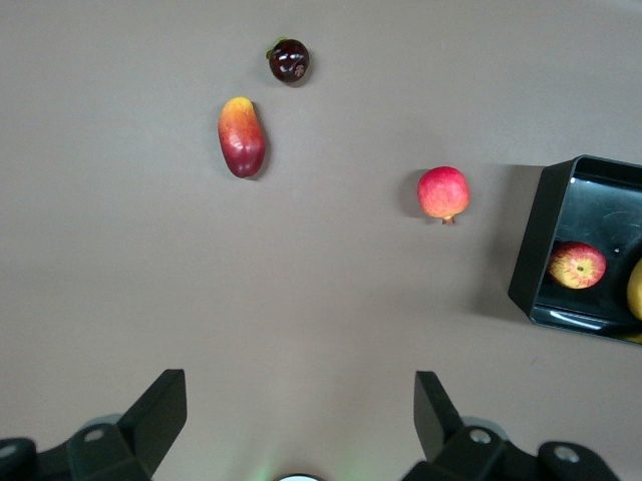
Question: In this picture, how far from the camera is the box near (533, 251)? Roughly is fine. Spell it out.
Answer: Five hundred eighty-three millimetres.

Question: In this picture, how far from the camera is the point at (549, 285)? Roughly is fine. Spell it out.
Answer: Six hundred thirty-eight millimetres.

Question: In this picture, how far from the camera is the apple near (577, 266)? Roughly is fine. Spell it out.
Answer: Five hundred sixty-eight millimetres.

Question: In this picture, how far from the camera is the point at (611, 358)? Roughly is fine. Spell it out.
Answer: Six hundred fifty-two millimetres.

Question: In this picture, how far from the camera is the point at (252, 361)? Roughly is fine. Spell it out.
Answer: Six hundred ninety-four millimetres.

